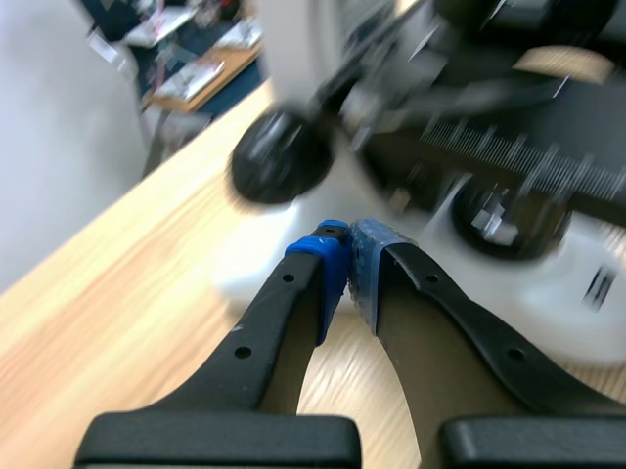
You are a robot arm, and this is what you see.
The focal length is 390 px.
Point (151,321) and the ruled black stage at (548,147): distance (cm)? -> 31.3 centimeters
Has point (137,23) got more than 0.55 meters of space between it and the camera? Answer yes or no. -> yes
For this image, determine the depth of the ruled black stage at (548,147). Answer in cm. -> 12.0 centimeters
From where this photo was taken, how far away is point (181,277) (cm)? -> 34.8 centimeters
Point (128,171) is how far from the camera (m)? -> 1.333 meters
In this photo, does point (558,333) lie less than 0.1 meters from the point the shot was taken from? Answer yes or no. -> no
